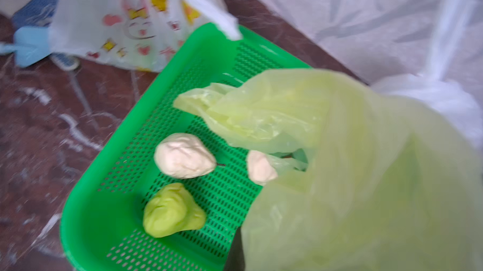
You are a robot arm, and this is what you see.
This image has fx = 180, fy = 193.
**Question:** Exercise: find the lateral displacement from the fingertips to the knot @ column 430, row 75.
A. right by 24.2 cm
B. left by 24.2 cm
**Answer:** A

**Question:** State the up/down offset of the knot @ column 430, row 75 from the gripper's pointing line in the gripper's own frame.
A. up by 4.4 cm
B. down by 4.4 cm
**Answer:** A

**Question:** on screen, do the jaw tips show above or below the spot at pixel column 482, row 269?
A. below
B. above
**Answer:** B

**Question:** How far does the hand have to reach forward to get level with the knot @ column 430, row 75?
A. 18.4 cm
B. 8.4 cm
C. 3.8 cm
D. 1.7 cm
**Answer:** A

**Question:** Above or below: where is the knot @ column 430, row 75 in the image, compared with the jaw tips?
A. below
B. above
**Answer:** B

